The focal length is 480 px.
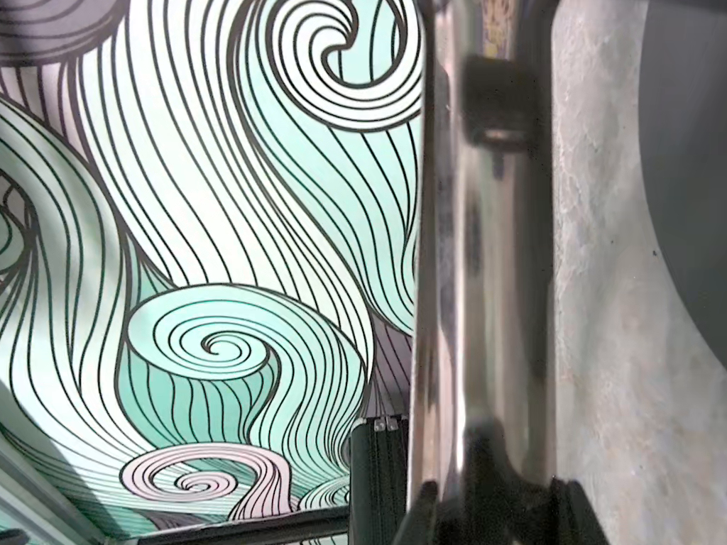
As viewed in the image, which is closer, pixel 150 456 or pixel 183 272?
pixel 183 272

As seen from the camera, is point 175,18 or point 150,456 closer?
point 175,18

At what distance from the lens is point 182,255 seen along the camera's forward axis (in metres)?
0.403

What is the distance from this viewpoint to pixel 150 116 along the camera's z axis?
320mm

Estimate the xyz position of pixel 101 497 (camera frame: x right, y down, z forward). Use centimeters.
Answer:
(-29.7, 25.0, 70.7)

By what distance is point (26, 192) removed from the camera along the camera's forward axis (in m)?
0.362

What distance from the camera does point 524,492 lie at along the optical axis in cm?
7.5

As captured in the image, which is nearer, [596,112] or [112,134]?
[596,112]

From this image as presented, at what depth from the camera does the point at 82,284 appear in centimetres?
42.7

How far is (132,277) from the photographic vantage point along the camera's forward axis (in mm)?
422

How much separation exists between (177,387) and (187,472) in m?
0.188

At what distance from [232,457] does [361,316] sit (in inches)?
11.80

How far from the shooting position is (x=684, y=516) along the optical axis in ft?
0.336

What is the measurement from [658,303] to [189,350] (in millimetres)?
441

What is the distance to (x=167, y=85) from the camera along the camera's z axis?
0.999 ft

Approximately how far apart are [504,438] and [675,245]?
2.74 inches

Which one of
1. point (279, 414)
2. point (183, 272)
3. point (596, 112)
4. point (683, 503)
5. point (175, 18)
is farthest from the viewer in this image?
point (279, 414)

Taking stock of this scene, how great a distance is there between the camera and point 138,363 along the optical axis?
50.4 cm

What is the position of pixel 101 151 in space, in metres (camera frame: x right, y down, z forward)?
(-0.151, -0.070, 0.339)

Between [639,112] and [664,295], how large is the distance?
0.164ft

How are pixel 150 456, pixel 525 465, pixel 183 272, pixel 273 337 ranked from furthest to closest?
pixel 150 456 > pixel 273 337 > pixel 183 272 > pixel 525 465

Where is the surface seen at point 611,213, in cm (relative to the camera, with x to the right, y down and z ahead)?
(7.8, -1.7, 13.6)

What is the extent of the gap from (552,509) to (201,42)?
0.926 ft
